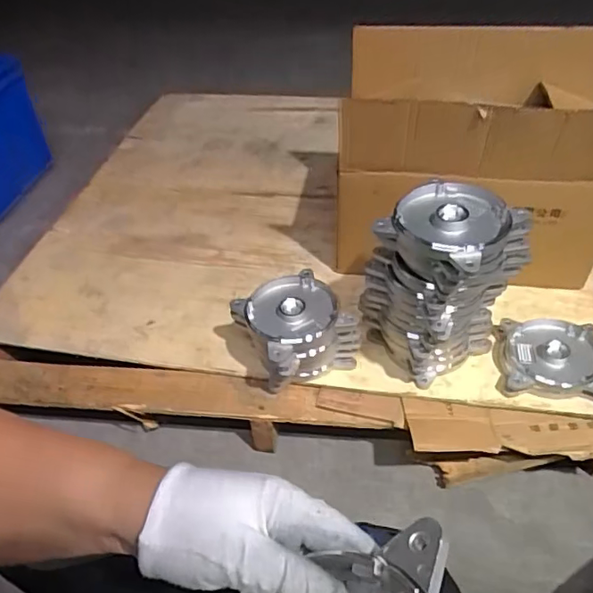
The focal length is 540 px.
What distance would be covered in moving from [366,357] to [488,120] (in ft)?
1.21

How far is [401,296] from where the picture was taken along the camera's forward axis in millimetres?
735

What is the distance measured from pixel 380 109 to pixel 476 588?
664 mm

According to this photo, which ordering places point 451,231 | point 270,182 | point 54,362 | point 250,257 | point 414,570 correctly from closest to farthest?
1. point 414,570
2. point 451,231
3. point 54,362
4. point 250,257
5. point 270,182

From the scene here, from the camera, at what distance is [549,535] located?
732mm

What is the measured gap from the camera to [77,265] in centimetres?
107.3

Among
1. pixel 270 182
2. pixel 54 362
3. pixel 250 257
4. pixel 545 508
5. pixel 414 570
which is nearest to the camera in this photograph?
pixel 414 570

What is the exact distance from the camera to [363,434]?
833 mm

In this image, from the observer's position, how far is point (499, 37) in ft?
3.04

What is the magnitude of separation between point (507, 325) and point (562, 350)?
0.09 meters

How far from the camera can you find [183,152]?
4.396 ft

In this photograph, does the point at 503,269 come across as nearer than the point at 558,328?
Yes

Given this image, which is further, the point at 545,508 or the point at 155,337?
the point at 155,337

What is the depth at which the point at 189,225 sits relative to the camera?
1113 millimetres

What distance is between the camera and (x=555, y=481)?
0.79 meters

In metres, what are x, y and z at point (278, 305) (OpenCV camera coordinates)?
(-0.026, 0.016, 0.806)

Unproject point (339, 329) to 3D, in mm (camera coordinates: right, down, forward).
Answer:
(61, 49, 777)

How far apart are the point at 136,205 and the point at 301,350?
618 millimetres

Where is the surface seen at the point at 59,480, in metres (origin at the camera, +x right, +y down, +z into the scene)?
(-0.125, 0.097, 0.277)

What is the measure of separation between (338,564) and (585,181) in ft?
2.44

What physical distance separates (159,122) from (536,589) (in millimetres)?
1316

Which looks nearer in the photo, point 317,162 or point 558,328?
point 558,328

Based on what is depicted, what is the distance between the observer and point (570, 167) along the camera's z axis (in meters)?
0.79
